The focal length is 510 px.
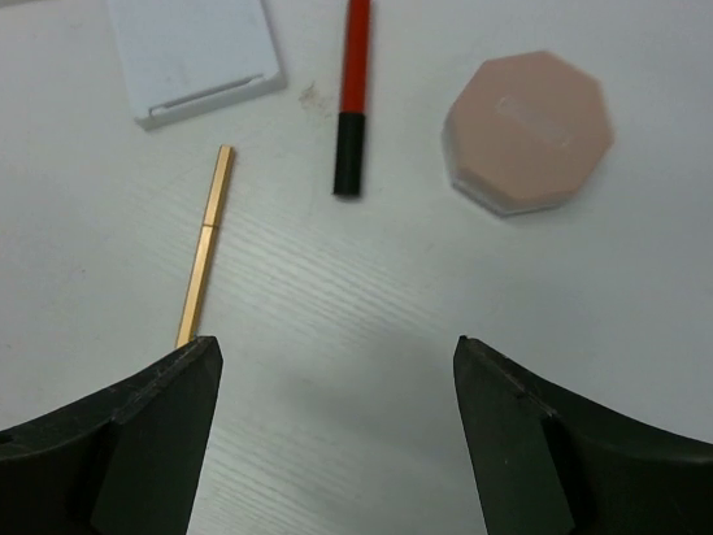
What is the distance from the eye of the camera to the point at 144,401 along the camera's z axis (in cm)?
9.2

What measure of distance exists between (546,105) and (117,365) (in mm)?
215

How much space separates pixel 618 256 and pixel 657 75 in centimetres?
8.6

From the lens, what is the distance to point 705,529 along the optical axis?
0.052m

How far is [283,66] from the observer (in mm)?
244

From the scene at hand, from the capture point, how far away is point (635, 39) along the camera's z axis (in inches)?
9.49

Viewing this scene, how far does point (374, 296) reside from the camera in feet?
0.748

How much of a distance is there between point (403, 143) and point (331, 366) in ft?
0.349

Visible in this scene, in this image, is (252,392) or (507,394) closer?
(507,394)

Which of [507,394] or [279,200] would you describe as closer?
[507,394]

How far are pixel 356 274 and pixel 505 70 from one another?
105mm

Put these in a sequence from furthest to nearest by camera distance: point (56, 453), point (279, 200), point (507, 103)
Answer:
point (279, 200) → point (507, 103) → point (56, 453)

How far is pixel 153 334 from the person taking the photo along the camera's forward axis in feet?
0.749

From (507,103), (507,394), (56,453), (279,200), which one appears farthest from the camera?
(279,200)

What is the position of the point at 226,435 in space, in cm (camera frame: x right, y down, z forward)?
(-5.7, 7.4, 22.1)

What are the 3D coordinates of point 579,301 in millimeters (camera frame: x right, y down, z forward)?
(97, 15, 225)

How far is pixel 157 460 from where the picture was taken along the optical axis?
9.7cm

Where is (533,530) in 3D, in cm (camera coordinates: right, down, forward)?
(3.1, 4.6, 8.9)

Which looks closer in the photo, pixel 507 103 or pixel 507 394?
pixel 507 394

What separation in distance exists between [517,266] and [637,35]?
4.82 inches

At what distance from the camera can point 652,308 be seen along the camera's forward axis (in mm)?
224

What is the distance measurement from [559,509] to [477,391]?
0.046 metres

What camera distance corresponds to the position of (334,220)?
0.765 feet
